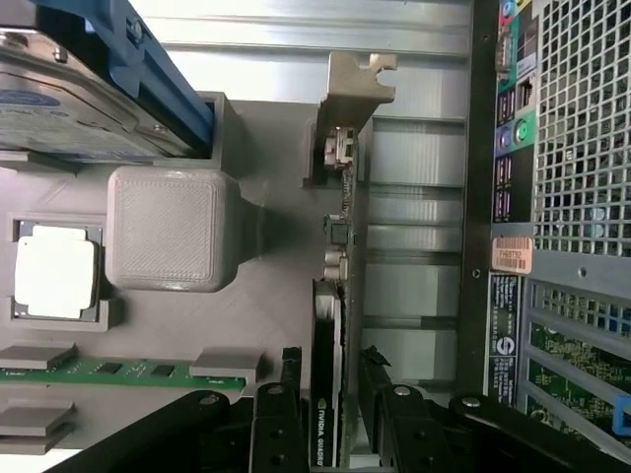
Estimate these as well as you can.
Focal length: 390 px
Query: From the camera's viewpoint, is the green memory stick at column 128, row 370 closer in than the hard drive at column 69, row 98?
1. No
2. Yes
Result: 1
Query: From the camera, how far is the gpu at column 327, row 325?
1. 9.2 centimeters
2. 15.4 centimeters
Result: 2
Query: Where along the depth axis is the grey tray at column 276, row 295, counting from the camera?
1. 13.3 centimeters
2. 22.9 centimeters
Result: 2
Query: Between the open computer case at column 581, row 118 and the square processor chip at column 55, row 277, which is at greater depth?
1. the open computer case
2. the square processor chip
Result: 2
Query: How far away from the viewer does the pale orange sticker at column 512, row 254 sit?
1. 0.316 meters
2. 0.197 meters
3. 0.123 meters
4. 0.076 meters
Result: 2
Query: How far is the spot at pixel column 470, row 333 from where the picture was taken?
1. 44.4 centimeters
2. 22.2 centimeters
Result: 2
